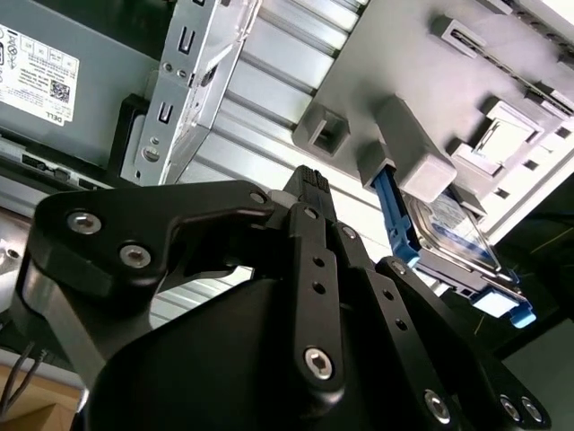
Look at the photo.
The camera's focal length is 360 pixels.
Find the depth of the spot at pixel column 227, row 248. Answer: It's roughly 0.110 metres from the lens.
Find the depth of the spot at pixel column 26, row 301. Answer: It's roughly 0.077 metres from the lens.
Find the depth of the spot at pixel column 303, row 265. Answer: It's roughly 0.090 metres from the lens.
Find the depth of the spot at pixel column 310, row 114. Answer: It's roughly 0.346 metres from the lens.
